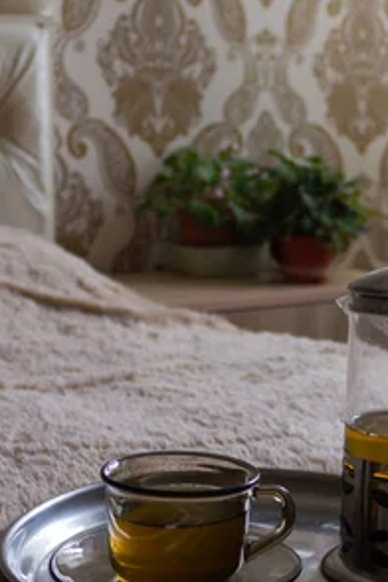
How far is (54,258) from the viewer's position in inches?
83.3

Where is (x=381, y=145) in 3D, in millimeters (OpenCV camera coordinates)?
(535, -415, 3265)

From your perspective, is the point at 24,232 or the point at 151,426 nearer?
the point at 151,426

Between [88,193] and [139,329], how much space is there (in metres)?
1.07

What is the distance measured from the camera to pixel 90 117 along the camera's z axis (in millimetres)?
2862

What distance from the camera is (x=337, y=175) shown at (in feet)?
9.15

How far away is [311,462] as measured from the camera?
3.68ft

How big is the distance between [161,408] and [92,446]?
0.65 feet

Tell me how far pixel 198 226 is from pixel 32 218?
17.7 inches

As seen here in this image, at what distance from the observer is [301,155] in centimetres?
314

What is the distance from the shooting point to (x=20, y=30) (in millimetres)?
2536

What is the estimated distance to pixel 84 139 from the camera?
2.87 metres

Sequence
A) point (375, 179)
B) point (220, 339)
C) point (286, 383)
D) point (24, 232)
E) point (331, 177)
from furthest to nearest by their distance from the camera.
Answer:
point (375, 179) > point (331, 177) > point (24, 232) > point (220, 339) > point (286, 383)

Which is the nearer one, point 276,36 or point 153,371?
point 153,371

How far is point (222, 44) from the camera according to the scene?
9.83 ft

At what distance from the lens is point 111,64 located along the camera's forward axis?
2862 mm

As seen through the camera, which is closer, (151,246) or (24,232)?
(24,232)

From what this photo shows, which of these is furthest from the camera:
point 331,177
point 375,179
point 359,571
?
point 375,179

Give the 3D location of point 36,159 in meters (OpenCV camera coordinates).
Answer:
(-0.35, -0.29, 2.57)

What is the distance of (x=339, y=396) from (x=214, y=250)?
4.65 feet

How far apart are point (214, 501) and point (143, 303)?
133 cm

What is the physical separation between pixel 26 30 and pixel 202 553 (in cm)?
199

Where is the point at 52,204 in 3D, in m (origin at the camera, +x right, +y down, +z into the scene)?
(-0.32, -0.19, 2.62)
